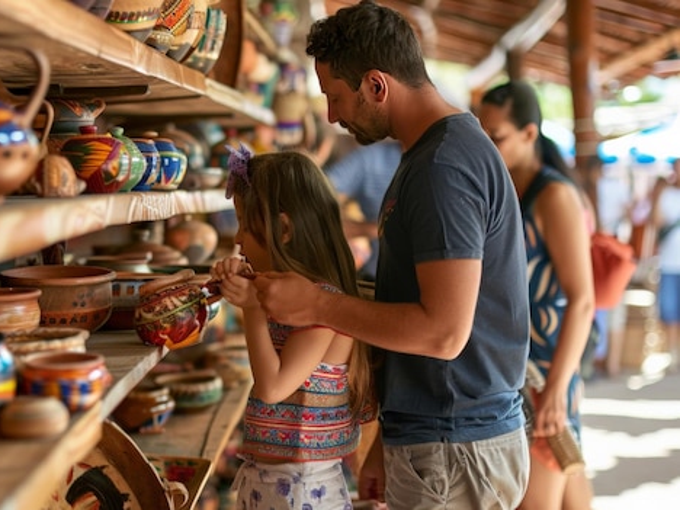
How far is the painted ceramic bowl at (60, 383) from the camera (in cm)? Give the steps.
Edge pixels: (16, 379), (111, 379)
Real size ≈ 14.1 cm
Size in the image = 111 − 16 = 95 px
Focal length ≈ 980 px
Depth = focal length × real size / size in the image = 980 × 14.1 / 95 = 145.5 cm
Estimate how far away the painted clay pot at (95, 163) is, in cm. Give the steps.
Edge pixels: (80, 128), (120, 189)
Real size ≈ 14.6 cm
Size in the image = √((120 − 80)² + (189 − 128)²) = 73 px
Depth = focal length × real size / size in the image = 980 × 14.6 / 73 = 196.0 cm
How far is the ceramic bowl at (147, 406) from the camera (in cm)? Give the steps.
Edge pixels: (166, 386), (127, 432)
Real size ≈ 19.3 cm
Size in the image = √((166 − 127)² + (432 − 386)²) = 60 px
Depth = focal length × real size / size in the image = 980 × 19.3 / 60 = 315.2 cm
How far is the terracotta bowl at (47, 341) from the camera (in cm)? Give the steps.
Edge pixels: (6, 344), (89, 336)
Real size ≈ 14.1 cm
Size in the image = √((89 − 6)² + (344 − 336)²) = 83 px
Depth = focal length × real size / size in the image = 980 × 14.1 / 83 = 166.5 cm
